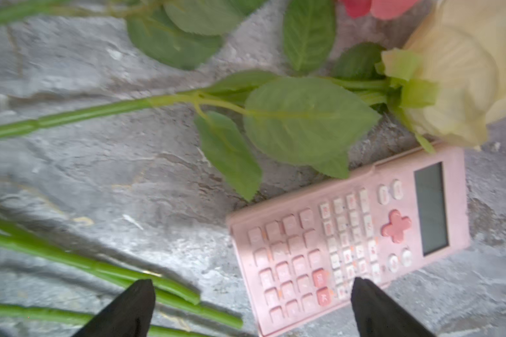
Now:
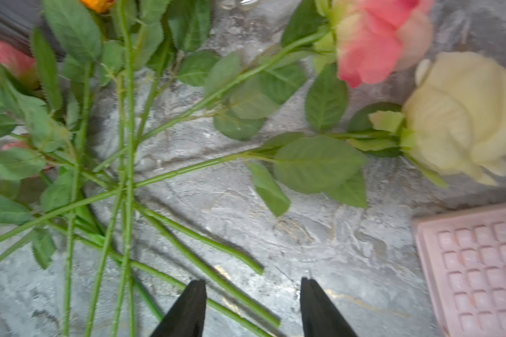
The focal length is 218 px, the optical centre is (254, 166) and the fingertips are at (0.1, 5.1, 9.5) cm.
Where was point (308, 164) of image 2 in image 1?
[296, 119]
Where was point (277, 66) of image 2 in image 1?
out of view
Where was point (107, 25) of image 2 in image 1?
out of view
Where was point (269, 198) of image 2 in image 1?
[239, 167]
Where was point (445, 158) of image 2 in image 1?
[448, 120]
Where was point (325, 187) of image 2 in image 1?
[322, 155]
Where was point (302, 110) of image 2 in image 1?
[279, 35]
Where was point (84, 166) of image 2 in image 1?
out of view
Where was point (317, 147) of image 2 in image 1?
[307, 95]
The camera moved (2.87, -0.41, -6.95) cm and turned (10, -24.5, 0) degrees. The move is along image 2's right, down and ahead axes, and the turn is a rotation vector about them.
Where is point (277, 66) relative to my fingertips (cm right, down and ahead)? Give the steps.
In image 1: out of view, so can't triangulate
Estimated depth ≈ 18.7 cm
Right of the camera ≈ 1.9 cm
Down from the camera ≈ -8.0 cm
Offset = (right, down, depth) - fingertips = (1.9, -8.0, 18.7) - (0.1, 5.1, 9.5) = (1.8, -13.1, 9.2) cm
Is that point where the fingertips would close? no
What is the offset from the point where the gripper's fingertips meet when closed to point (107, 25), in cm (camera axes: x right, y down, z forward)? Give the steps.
In image 1: out of view, so can't triangulate
Estimated depth ≈ 21.5 cm
Right of the camera ≈ -14.5 cm
Down from the camera ≈ -12.9 cm
Offset = (right, down, depth) - fingertips = (-14.5, -12.9, 21.5) - (0.1, 5.1, 9.5) = (-14.6, -18.0, 12.0) cm
Is that point where the fingertips would close? no
